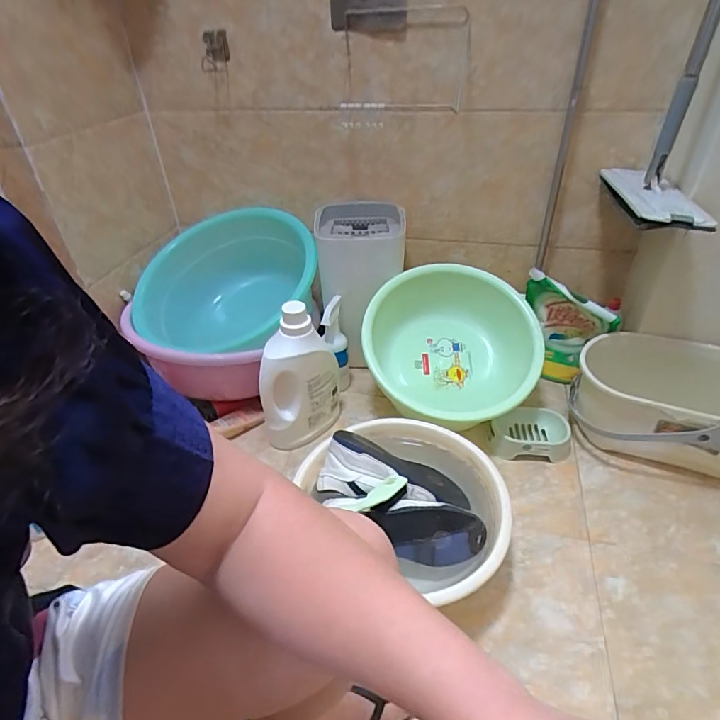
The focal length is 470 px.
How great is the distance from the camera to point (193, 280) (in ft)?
3.770

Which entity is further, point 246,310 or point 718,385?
point 246,310

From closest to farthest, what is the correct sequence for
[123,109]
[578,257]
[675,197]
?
[675,197] → [123,109] → [578,257]

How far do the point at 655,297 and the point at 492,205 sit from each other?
1.366ft

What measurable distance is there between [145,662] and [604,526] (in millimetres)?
777

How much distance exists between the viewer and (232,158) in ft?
3.582

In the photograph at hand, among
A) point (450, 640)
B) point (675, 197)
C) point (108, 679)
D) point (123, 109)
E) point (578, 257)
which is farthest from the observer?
point (578, 257)

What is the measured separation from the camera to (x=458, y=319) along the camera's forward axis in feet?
3.665

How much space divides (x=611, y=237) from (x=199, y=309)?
3.221 feet

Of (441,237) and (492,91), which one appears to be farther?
(441,237)

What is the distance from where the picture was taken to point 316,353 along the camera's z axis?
925 millimetres

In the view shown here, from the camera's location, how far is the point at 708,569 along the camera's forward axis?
0.770 meters

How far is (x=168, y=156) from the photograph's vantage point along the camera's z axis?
1.097 meters

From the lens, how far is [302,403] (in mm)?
970

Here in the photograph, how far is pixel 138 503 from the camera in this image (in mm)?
247

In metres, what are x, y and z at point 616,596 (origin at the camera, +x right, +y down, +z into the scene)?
(0.407, 0.375, 0.745)

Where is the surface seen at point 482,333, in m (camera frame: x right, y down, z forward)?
(0.287, -0.062, 1.103)

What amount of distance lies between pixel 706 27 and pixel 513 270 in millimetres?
546

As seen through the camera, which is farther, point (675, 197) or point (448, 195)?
point (448, 195)

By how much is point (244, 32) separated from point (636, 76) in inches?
29.78

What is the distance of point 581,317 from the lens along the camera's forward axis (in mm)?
1048

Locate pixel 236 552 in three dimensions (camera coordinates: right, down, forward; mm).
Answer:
(-75, 117, 286)

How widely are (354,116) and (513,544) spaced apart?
2.788 feet
